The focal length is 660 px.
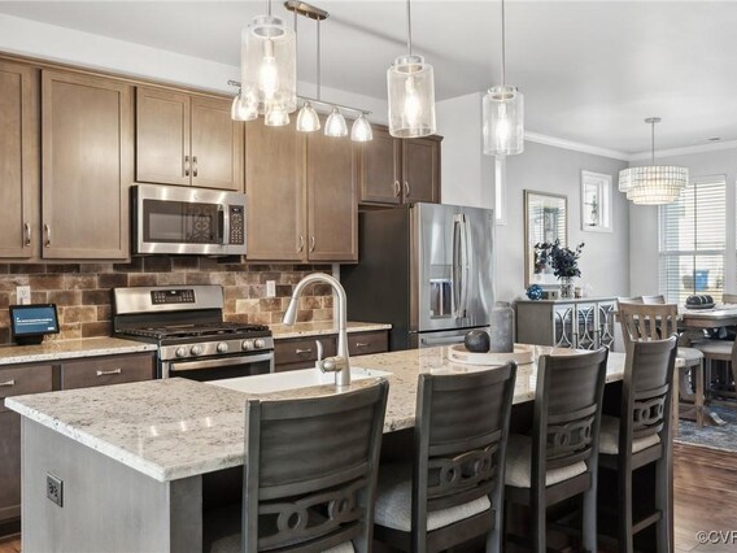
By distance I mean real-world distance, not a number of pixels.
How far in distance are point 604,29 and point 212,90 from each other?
7.83 ft

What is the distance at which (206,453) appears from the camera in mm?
1417

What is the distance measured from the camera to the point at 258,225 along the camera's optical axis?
4.33 meters

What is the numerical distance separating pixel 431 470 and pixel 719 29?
3441 mm

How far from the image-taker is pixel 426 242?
15.1ft

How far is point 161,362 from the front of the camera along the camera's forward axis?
3481 millimetres

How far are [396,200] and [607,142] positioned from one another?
3400 millimetres

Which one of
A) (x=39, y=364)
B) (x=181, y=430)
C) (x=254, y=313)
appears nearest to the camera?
(x=181, y=430)

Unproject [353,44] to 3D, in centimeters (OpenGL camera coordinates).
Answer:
(-9, 143, -405)

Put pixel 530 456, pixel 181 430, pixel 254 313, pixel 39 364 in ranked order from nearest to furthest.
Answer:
pixel 181 430
pixel 530 456
pixel 39 364
pixel 254 313

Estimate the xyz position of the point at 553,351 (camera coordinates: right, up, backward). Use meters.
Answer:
(0.87, -0.35, -3.11)

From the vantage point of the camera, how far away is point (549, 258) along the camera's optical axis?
669cm

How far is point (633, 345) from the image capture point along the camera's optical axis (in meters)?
2.38

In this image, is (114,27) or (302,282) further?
(114,27)

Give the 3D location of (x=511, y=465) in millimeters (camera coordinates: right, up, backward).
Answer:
(471, -620, -2167)

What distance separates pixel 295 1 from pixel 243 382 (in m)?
1.96

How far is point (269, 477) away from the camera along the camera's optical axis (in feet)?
4.64

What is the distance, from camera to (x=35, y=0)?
3.34m

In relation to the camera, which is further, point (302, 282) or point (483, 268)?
point (483, 268)

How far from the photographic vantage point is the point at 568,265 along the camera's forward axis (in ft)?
21.1

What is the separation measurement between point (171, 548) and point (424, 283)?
339cm

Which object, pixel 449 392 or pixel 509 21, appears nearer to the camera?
pixel 449 392

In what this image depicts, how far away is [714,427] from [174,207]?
4.32 meters
